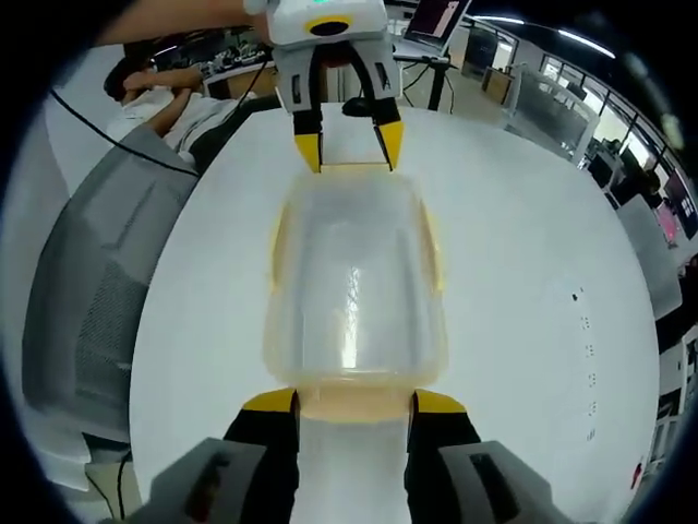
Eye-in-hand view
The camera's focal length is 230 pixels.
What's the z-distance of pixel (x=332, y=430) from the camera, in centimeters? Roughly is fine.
16 centimeters
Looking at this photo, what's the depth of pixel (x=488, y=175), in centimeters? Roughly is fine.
31 centimeters
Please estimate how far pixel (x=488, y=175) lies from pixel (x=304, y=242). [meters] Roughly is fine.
0.32 meters
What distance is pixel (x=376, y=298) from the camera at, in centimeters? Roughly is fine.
21 centimeters
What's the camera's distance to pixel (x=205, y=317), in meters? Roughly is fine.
0.20 meters
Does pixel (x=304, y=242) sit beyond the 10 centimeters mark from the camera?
yes
